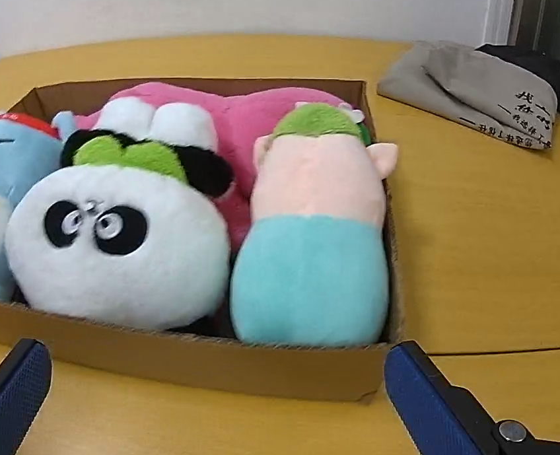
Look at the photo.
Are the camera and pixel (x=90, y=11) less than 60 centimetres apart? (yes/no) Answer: No
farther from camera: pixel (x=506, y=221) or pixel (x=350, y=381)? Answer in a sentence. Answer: Depth comparison of pixel (x=506, y=221) and pixel (x=350, y=381): the farther is pixel (x=506, y=221).
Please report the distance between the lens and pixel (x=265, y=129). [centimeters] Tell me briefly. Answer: The photo places pixel (x=265, y=129) at a depth of 33.7 centimetres.
